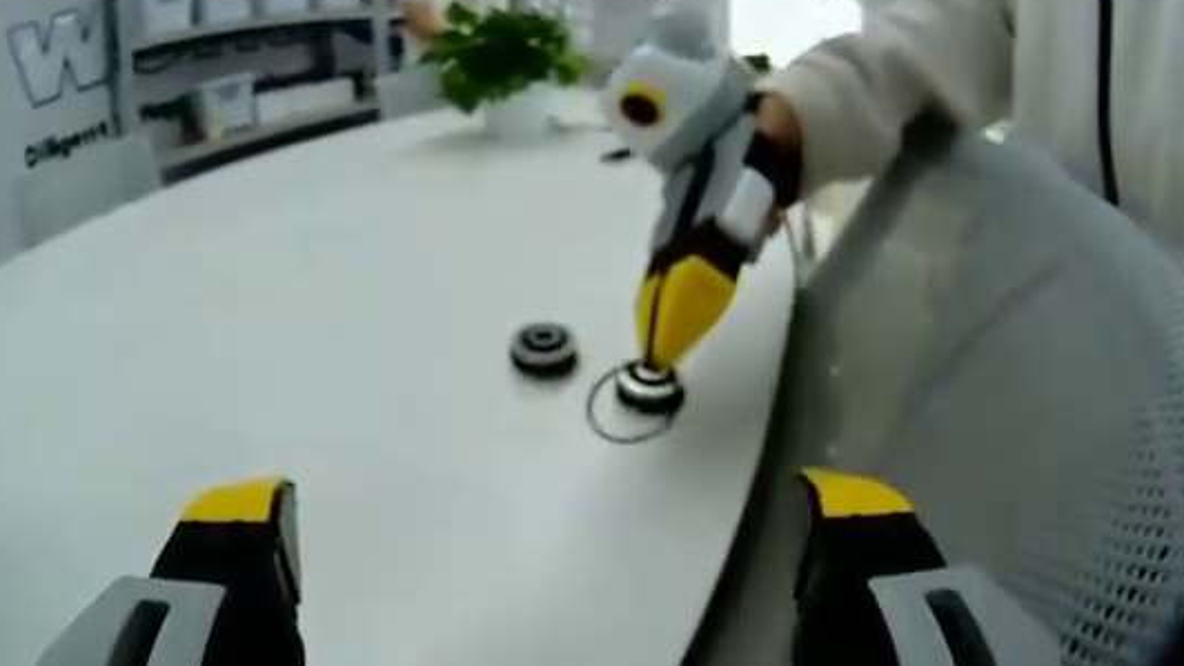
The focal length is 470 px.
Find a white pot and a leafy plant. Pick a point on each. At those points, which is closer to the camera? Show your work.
White pot: pixel (515, 119), depth ≈ 96.8 cm
Leafy plant: pixel (495, 52), depth ≈ 87.4 cm
Depths: 87.4 < 96.8
Closer to the camera: leafy plant
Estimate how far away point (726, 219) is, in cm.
19.9
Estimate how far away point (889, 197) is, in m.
0.306
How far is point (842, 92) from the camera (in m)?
0.240
